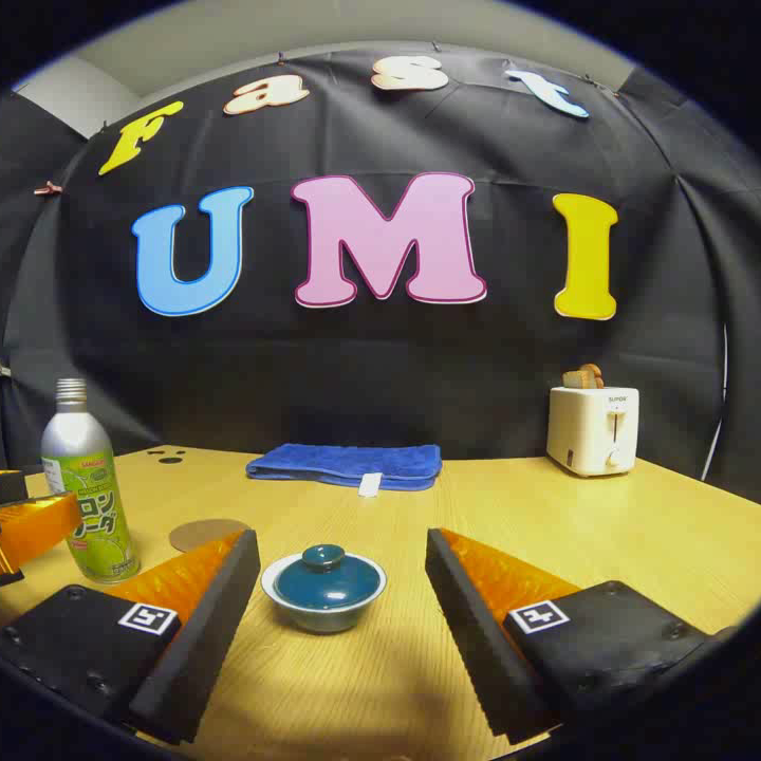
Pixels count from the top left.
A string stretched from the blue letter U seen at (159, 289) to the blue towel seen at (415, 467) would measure 72.3cm.
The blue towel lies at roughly 56.9cm from the camera.
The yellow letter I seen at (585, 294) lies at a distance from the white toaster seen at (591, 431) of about 32.6cm.
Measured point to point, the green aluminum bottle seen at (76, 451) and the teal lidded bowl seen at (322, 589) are 19.8cm apart.
